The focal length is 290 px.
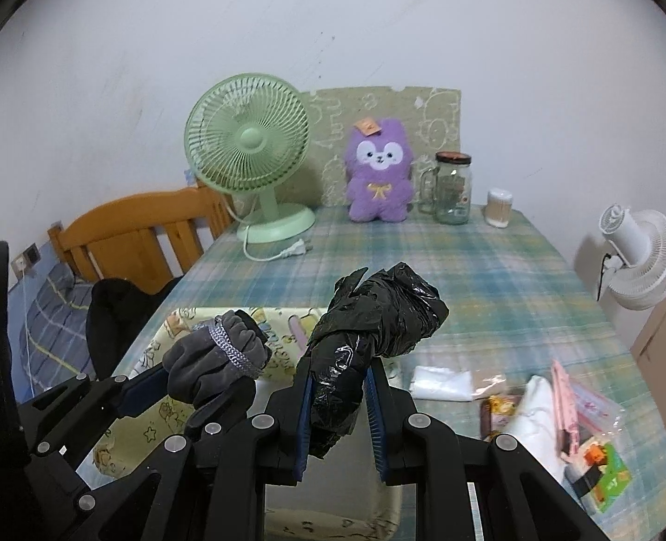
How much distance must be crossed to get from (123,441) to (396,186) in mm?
565

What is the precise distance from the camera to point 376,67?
49.2 centimetres

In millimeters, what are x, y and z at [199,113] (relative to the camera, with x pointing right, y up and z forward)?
(-211, 255, 371)

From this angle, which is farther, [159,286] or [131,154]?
[159,286]

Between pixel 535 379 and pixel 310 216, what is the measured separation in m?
0.518

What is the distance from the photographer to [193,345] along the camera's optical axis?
0.431 feet

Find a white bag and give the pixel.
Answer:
(442, 384)

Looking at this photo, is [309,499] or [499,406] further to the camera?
[499,406]

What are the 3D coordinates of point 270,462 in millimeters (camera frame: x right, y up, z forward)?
(-17, -50, 62)

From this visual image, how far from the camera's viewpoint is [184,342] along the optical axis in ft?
0.434

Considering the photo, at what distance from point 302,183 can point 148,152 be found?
45.6 centimetres

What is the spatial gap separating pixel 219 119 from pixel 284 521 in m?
0.488

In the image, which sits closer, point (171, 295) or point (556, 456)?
point (556, 456)

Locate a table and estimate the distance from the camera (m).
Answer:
[504, 277], 0.379 m

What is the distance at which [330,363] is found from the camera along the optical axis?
106 mm

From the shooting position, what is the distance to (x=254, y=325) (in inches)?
5.96

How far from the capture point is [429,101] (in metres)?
0.519

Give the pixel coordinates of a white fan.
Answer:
(644,258)

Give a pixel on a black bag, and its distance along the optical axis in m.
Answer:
(369, 328), 0.109 m

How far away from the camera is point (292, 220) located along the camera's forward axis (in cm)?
58.3

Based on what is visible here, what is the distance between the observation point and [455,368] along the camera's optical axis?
26.2 centimetres
